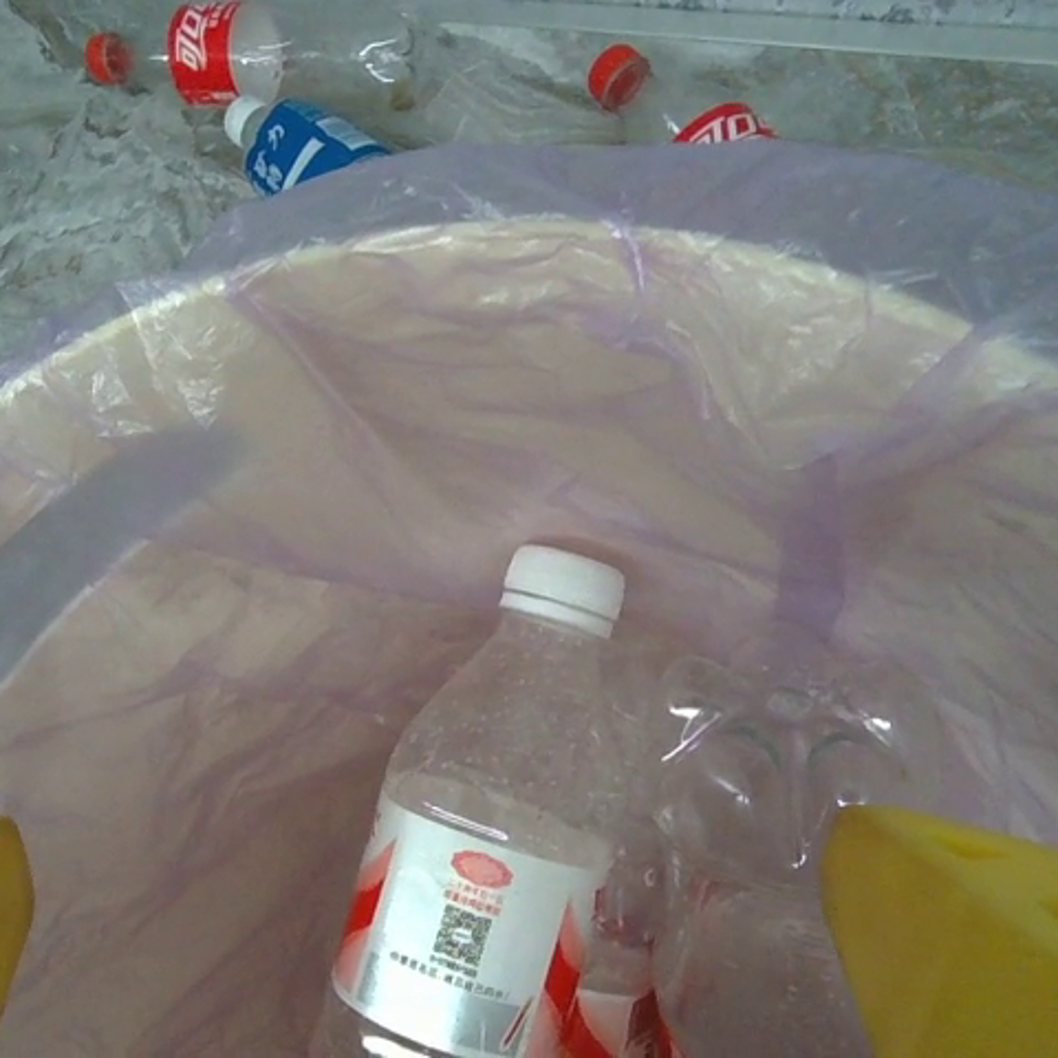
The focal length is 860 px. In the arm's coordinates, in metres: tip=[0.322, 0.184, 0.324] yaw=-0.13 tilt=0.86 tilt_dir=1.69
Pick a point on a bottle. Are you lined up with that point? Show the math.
Bottle: at (490, 849)
Spot straight below the gripper: (573, 866)
Offset right in the image ≈ -0.019 m
Offset up in the image ≈ 0.005 m
Image right, in the arm's axes = (cos(yaw), sin(yaw)) = (cos(-0.13), sin(-0.13)) = (0.992, -0.130)
Image up, in the arm's axes = (-sin(yaw), cos(yaw)) = (0.130, 0.992)
Move = offset right × image right + offset up × image up = -0.019 × (0.992, -0.130) + 0.005 × (0.130, 0.992) = (-0.018, 0.007) m
Goal = tip + move = (0.322, 0.184) + (-0.018, 0.007) = (0.304, 0.191) m
Length of the move = √((-0.018)² + 0.007²) = 0.019 m
Lined up (within 0.02 m)? 0.019 < 0.02, so yes
